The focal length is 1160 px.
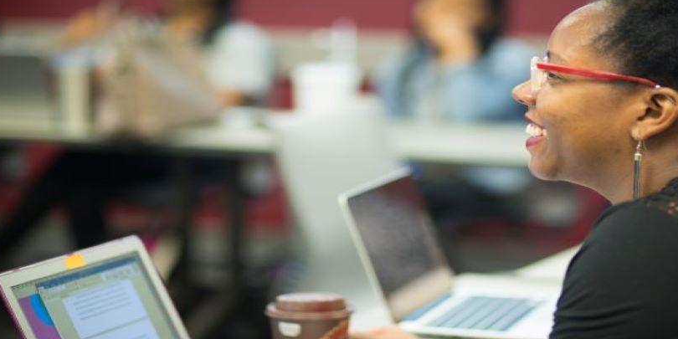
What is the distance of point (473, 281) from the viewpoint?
85.3 inches

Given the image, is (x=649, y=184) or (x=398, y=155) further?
(x=398, y=155)

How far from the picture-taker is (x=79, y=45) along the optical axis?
4.74m

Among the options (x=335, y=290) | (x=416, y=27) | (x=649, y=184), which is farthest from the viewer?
(x=416, y=27)

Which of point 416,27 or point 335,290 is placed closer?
point 335,290

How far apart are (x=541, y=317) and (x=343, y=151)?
0.98 metres

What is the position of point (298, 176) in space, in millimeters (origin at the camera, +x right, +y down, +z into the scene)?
(-89, 15, 2565)

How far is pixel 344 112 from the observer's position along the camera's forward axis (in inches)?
112

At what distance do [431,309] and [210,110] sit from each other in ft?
7.71

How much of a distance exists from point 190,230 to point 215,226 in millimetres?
1783

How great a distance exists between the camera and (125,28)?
395cm

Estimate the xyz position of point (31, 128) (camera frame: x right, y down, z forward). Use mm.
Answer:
(-1107, -148, 4232)

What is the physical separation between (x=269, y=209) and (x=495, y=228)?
134 cm

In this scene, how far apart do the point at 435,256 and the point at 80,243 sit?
9.05 feet

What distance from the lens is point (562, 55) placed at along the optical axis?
139 centimetres

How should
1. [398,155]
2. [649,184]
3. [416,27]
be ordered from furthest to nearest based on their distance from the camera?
[416,27] > [398,155] > [649,184]

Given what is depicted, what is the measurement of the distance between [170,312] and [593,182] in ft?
1.93

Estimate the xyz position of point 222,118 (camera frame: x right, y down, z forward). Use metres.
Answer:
(-0.42, -0.19, 4.24)

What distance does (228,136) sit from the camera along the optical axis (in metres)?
4.00

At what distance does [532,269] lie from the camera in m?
2.34

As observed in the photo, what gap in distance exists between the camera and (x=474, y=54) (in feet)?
14.8

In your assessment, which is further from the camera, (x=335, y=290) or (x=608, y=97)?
(x=335, y=290)

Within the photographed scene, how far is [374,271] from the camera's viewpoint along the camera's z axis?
1844 millimetres
